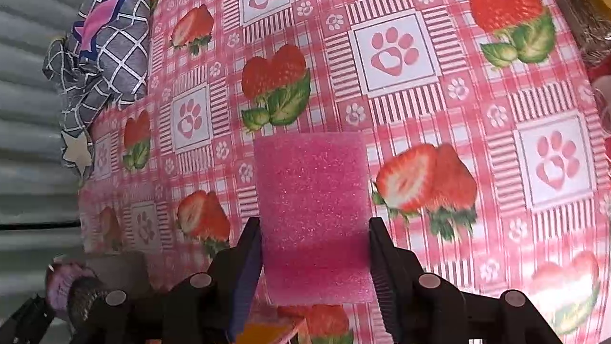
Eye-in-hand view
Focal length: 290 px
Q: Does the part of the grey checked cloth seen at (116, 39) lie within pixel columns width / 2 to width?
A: no
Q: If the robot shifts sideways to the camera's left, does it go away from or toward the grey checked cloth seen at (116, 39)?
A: toward
